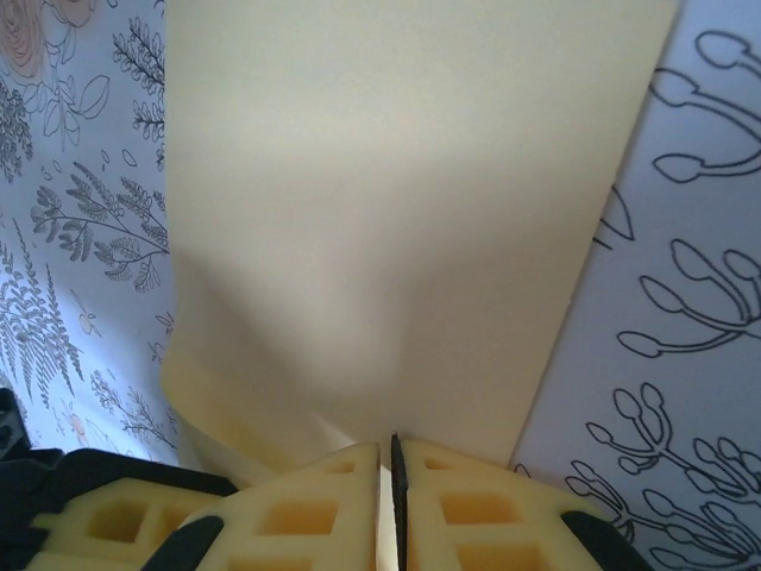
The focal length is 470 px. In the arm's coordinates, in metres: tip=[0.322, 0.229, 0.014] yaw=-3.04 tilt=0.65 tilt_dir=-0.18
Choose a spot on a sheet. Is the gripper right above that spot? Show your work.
Sheet: pixel (392, 179)
Spot straight below the gripper: (394, 457)
Gap right in the picture ≈ 0.002 m
Gap up in the picture ≈ 0.056 m
Picture right, in the arm's axes = (cos(yaw), sin(yaw)) = (cos(-3.04), sin(-3.04)) = (-0.995, -0.101)
Picture up, in the arm's axes = (-sin(yaw), cos(yaw)) = (0.101, -0.995)
Move = gap right * picture right + gap up * picture up = 0.002 * (-0.995, -0.101) + 0.056 * (0.101, -0.995) = (0.004, -0.056) m
Goal = tip + move = (0.322, 0.229) + (0.004, -0.056) = (0.326, 0.173) m
Distance to move = sqrt(0.004^2 + (-0.056)^2) = 0.056 m
Lined up (within 0.02 m)? 0.056 >= 0.02, so no
